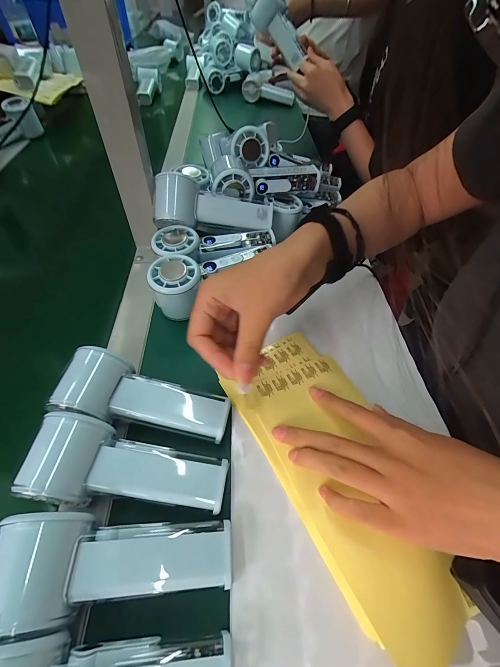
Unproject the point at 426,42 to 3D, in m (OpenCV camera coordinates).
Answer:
(0.295, -0.486, 0.496)

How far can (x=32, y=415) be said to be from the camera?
85.5cm

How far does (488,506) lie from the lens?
0.179m

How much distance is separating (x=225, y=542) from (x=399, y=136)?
2.368 ft

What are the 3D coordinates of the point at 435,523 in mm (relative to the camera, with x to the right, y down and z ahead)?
(117, 119, 186)

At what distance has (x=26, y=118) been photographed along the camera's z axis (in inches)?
23.77

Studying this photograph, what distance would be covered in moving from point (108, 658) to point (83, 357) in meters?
0.200

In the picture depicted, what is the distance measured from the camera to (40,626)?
0.552 feet

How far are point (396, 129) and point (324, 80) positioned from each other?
0.550 feet

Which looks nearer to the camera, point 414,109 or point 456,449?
point 456,449

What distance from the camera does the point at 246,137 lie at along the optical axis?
42.2 centimetres

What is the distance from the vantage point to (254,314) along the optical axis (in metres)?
0.219

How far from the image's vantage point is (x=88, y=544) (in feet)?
0.647

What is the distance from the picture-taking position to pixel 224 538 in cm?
21.1

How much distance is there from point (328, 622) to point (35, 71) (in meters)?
1.108

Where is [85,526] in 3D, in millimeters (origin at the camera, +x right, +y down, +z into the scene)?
(-113, 132, 203)

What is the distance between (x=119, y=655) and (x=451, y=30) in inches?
33.65

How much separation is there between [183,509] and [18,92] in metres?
0.875

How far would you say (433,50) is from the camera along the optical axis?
1.645 feet

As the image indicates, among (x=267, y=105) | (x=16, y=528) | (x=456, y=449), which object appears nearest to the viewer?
(x=16, y=528)

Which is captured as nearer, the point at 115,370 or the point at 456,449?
the point at 456,449

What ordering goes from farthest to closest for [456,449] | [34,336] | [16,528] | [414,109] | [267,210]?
[34,336], [414,109], [267,210], [456,449], [16,528]

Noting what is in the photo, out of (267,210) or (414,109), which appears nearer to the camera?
(267,210)
